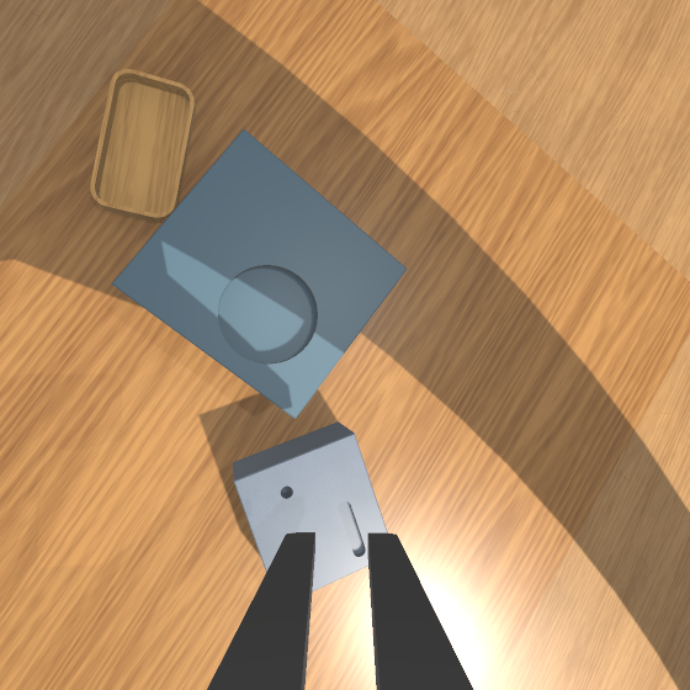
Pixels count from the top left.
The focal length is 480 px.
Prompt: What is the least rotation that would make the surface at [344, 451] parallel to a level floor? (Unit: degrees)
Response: ~0°

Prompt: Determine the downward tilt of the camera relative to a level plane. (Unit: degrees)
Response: ~76°

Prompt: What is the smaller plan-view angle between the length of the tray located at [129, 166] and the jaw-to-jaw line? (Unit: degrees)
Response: ~80°

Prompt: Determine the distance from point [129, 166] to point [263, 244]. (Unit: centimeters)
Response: ~9 centimetres

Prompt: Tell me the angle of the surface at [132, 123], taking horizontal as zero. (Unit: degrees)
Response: ~0°

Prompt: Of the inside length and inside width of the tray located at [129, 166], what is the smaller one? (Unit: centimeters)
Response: ~3 centimetres

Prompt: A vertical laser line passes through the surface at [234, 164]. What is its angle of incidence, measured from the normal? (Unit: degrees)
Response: ~0°

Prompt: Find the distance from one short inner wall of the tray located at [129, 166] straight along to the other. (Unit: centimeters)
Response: ~6 centimetres

